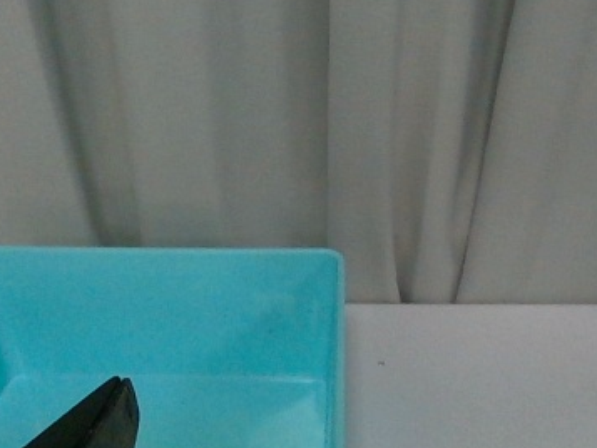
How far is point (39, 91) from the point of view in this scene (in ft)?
1.442

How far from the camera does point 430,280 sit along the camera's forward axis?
20.90 inches

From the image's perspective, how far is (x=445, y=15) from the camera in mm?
413

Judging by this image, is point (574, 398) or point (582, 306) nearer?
point (574, 398)

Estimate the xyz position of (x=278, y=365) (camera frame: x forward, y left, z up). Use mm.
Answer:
(462, 13, -98)

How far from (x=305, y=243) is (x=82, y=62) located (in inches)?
7.97

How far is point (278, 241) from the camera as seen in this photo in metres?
0.515

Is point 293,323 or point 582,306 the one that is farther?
point 582,306

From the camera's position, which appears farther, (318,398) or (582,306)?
(582,306)

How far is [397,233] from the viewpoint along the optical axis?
1.657 feet

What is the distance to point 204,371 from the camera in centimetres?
46.8

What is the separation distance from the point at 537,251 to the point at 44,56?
0.375 metres

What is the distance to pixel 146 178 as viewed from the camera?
0.482 meters

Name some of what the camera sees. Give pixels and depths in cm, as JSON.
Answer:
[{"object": "pale curtain", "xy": [472, 47], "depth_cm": 43.0}, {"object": "turquoise bin", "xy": [52, 335], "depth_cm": 45.9}]

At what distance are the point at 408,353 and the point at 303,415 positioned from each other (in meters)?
0.099

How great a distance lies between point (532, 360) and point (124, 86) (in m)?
0.346

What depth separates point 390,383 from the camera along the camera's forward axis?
1.518ft

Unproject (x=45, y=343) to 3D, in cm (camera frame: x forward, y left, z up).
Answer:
(46.3, 17.2, -8.2)
